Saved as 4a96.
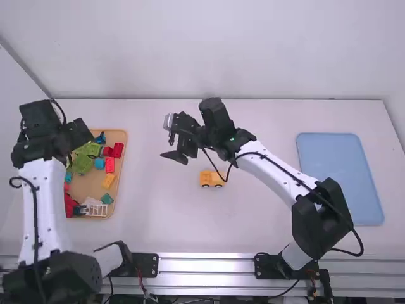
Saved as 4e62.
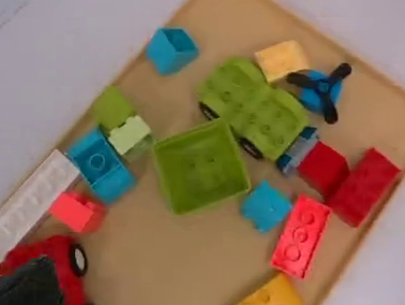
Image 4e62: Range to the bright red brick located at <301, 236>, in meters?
0.352 m
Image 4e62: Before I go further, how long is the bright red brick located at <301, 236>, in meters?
0.064 m
